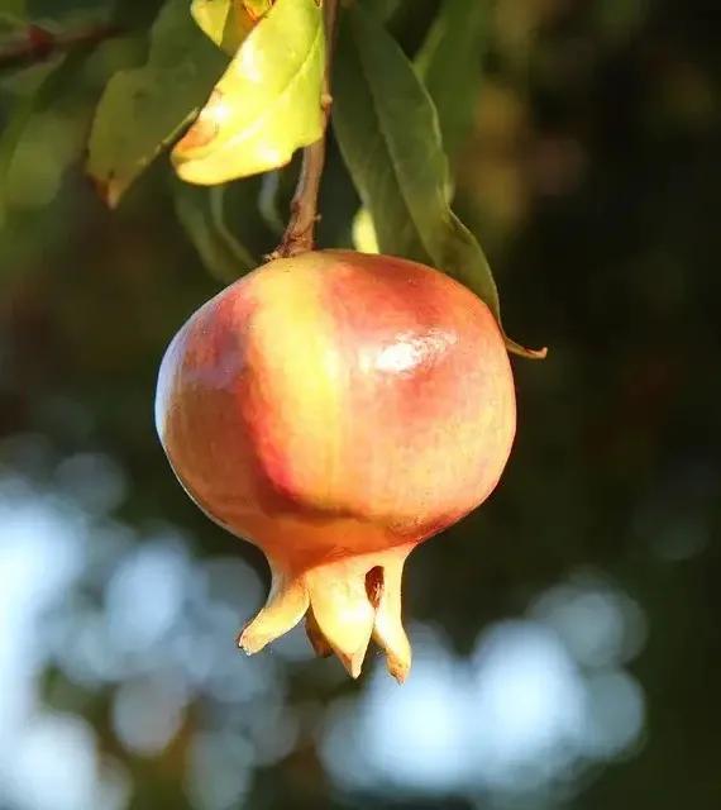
Q1. Depth of the ripe pomegranate at column 338, row 433 from the viewer? Answer in cm. Answer in JSON.
A1. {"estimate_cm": 43.9}

Q2. Depth of the green leaf at column 401, row 156 from the viewer? Answer in cm. Answer in JSON.
A2. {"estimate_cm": 52.7}

Q3. Depth of the fruit calyx at column 339, row 609 from the viewer? Answer in cm. Answer in JSON.
A3. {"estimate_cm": 46.7}

Q4. Depth of the spot at pixel column 407, row 87 from the viewer? Answer in cm. Answer in JSON.
A4. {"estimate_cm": 53.2}

Q5. Depth of the spot at pixel column 405, row 94 from the viewer? Answer in cm. Answer in JSON.
A5. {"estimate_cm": 53.2}

Q6. Depth of the spot at pixel column 332, row 270 from the viewer? Answer in cm. Answer in JSON.
A6. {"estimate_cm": 45.7}

